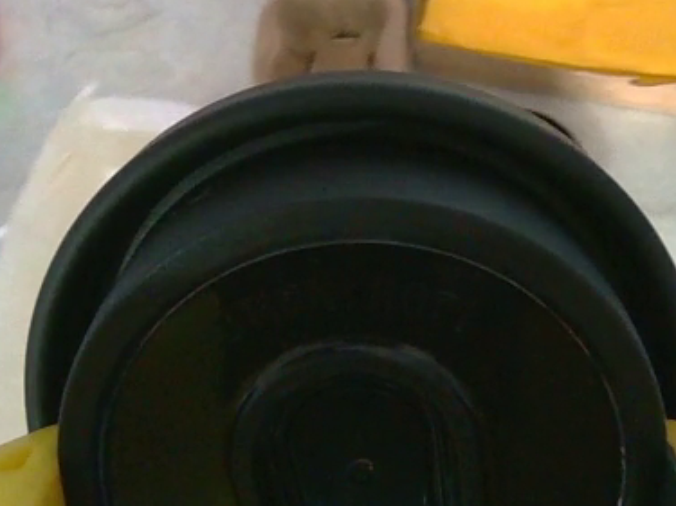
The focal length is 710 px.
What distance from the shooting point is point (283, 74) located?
49.6 centimetres

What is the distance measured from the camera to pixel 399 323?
76mm

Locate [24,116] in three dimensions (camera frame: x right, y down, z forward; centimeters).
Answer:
(-26.6, -11.6, 59.8)

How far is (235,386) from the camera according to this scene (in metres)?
0.079

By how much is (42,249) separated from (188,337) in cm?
54.4

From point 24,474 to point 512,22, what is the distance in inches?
17.81

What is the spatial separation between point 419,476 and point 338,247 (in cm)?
2.9

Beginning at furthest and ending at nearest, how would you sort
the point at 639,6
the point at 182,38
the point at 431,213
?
the point at 182,38, the point at 639,6, the point at 431,213

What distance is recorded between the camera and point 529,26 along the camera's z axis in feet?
1.517

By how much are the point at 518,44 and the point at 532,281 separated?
42.6cm

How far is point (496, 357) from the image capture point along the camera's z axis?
77 mm

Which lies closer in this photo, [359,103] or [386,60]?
[359,103]

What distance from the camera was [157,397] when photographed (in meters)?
0.080

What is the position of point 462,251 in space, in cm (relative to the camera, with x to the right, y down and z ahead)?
(1.3, 0.0, 7.1)

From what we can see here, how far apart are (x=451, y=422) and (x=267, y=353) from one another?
21 millimetres

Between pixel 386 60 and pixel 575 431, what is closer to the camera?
pixel 575 431

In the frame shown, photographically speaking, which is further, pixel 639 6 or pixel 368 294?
pixel 639 6

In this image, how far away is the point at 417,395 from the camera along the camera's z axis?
0.078m

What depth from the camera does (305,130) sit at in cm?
8.4

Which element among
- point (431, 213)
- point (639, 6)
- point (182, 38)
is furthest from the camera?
point (182, 38)

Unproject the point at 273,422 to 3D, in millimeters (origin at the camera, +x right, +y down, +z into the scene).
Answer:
(-7, 18, 79)

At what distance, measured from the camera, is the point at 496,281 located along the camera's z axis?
0.074 meters
